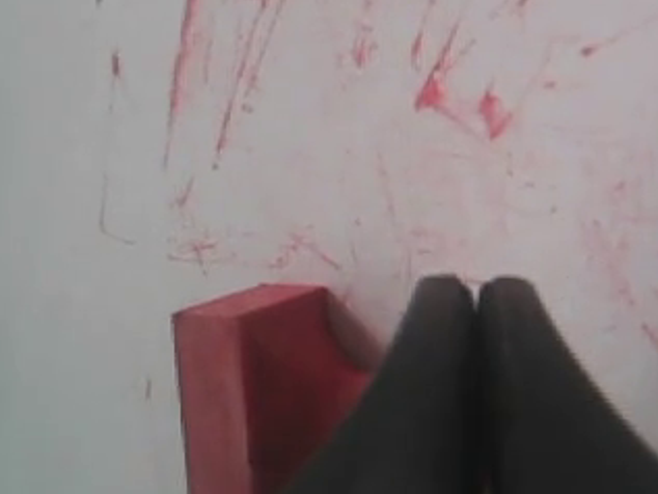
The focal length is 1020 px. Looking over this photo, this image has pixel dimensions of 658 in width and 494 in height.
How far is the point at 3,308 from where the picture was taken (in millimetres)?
278

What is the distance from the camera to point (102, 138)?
0.765ft

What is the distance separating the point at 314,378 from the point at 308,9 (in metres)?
0.063

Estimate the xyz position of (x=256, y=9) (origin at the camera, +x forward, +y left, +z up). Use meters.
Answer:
(0.188, 0.014, 0.044)

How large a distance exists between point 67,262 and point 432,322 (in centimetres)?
16.0

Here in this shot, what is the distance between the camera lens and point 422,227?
6.47 inches

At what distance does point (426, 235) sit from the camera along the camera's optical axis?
164mm

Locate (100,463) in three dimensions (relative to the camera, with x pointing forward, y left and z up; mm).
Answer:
(251, 51, -48)

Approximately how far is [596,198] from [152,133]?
11.0cm

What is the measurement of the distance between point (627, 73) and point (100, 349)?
0.497 ft

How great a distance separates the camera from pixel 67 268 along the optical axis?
0.251 metres

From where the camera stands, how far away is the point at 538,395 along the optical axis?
0.089m

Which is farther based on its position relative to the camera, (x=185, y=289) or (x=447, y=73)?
(x=185, y=289)

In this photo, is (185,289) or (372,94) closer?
(372,94)

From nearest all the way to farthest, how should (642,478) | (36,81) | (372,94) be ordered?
(642,478), (372,94), (36,81)

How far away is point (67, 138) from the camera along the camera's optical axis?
24.5 centimetres

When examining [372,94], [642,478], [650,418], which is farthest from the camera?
[372,94]

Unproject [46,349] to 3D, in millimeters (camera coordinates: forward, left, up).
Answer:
(264, 67, -24)

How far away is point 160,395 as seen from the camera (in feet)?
0.751

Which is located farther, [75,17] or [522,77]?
[75,17]

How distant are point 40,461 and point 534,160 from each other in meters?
0.174

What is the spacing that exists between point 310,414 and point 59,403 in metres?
0.105

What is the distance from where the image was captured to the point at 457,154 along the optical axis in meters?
0.156
